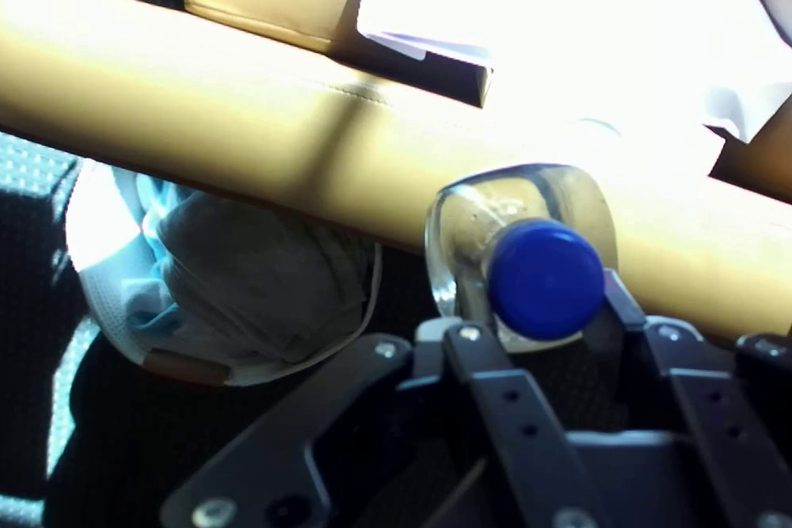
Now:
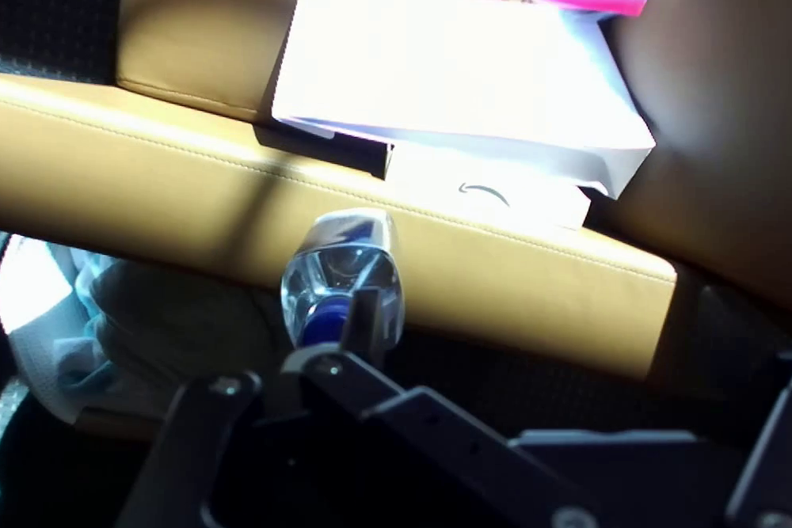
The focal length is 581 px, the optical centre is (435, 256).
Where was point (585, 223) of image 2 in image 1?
[713, 170]
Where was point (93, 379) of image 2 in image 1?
[160, 321]
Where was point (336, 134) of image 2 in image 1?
[428, 55]
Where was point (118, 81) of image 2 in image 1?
[186, 5]
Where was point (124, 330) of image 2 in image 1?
[191, 273]
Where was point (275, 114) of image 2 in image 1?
[362, 30]
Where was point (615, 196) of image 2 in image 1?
[747, 139]
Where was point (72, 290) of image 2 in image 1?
[140, 231]
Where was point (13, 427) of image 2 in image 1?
[85, 364]
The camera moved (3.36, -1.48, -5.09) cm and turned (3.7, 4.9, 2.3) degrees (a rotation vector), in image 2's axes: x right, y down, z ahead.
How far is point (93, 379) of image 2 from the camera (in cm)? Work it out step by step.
Same point in image 1: (160, 321)
Lens distortion: small
Corrected for the turn = (160, 321) rotated by (-3.7, -4.9, -2.3) degrees = (97, 376)
Disparity in x = 97 − 93 = 4 px, too small to triangulate
Depth by eye ≈ 84.7 cm
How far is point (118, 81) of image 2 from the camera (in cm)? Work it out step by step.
Same point in image 1: (186, 5)
Lens distortion: small
Corrected for the turn = (186, 5) rotated by (-3.7, -4.9, -2.3) degrees = (123, 50)
Disparity in y = 50 − 81 = -31 px
Pixels from centre = 50 − 256 = -206 px
Depth = (focal length × move down − pixels from centre × move ahead) / disparity = (581 × (-1.48) − (-206) × (-5.09)) / (-31) = (-859.88 − 1048.54) / (-31) = -1908.42 / (-31) = 61.6 cm
